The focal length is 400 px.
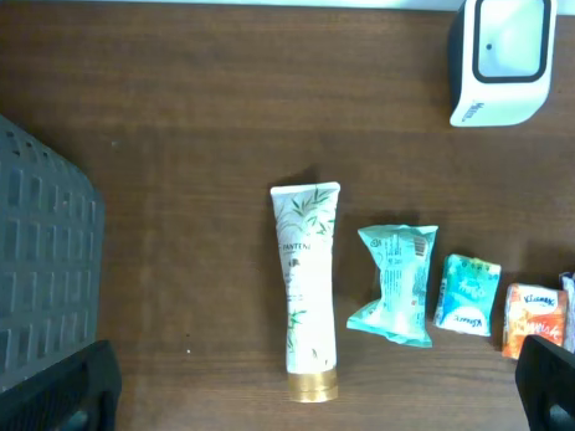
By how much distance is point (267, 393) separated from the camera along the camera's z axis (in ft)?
1.379

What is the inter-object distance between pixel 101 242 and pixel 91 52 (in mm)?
222

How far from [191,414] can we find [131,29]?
1.425ft

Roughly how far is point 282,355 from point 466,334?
19.6cm

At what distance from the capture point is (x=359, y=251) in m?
0.433

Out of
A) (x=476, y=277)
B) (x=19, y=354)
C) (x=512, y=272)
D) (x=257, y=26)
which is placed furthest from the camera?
(x=257, y=26)

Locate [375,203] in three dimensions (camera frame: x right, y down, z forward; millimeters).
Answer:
(98, -14, 438)

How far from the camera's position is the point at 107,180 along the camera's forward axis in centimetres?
46.2

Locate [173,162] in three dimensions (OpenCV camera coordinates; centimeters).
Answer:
(-12.5, -5.9, 46.0)

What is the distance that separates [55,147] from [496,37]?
0.480 metres

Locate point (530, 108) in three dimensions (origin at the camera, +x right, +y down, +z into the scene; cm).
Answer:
(25.4, -11.2, 39.9)

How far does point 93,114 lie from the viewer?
473mm

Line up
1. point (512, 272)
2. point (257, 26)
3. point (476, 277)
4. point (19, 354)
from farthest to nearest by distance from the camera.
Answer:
point (257, 26) → point (512, 272) → point (476, 277) → point (19, 354)

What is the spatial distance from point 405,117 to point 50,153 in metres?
0.351

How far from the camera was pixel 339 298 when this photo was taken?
0.428 meters

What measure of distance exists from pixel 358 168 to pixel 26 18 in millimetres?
423

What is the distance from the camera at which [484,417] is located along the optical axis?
1.315 feet

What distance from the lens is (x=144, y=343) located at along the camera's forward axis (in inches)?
17.15

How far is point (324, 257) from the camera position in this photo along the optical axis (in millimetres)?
397

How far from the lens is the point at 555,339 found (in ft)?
1.238

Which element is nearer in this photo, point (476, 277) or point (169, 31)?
point (476, 277)

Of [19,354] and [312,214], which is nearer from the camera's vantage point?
[19,354]

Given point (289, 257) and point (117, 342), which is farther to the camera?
point (117, 342)
